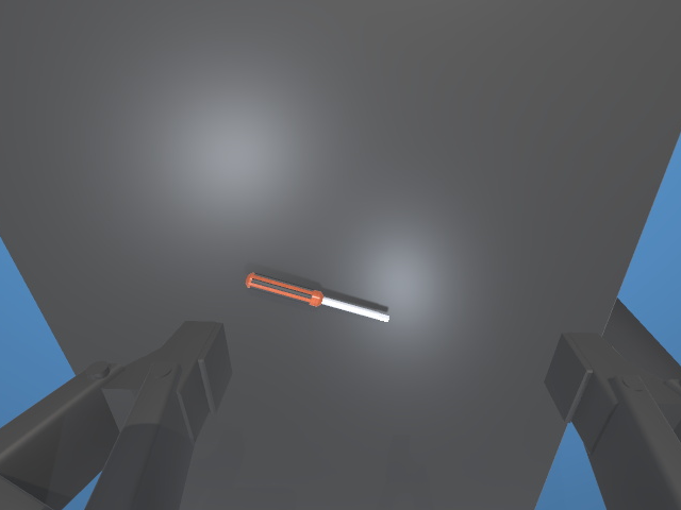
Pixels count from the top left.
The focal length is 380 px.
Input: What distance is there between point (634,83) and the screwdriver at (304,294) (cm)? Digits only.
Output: 28.6
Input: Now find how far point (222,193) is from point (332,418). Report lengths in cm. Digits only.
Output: 27.6
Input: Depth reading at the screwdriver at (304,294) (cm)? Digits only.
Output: 33.4
